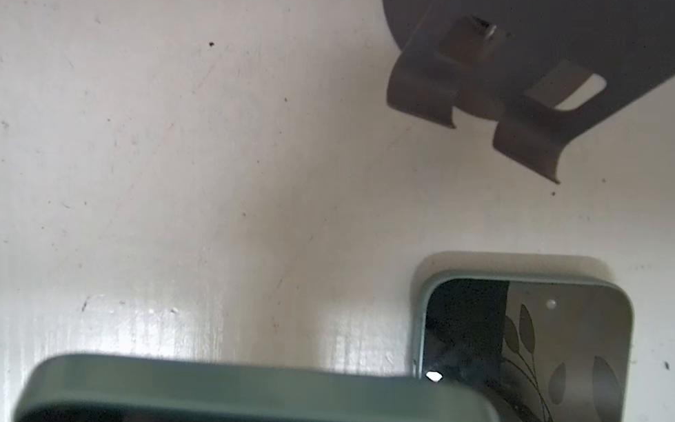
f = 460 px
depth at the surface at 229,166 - 161 millimetres.
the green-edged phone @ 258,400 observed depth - 60 millimetres.
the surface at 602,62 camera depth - 128 millimetres.
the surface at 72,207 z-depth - 153 millimetres.
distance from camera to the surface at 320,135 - 165 millimetres.
